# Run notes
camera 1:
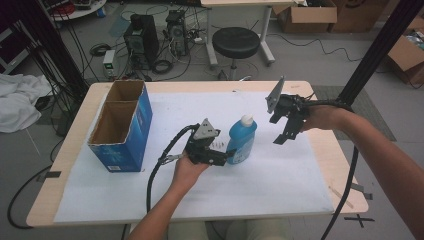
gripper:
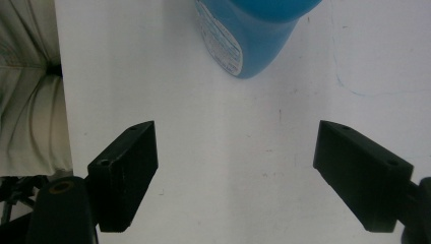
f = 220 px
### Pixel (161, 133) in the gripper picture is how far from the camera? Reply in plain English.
Pixel (161, 133) in the gripper picture sits about 242 millimetres away.

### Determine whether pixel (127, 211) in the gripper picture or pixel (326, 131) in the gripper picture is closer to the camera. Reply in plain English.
Closer: pixel (127, 211) in the gripper picture

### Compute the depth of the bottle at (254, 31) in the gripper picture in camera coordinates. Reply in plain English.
Approximately 100 millimetres.

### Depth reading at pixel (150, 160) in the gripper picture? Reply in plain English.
It's roughly 93 millimetres from the lens.

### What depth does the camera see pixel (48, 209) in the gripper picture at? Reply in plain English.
Roughly 55 millimetres from the viewpoint.

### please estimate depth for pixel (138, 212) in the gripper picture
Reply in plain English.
About 245 millimetres from the camera.

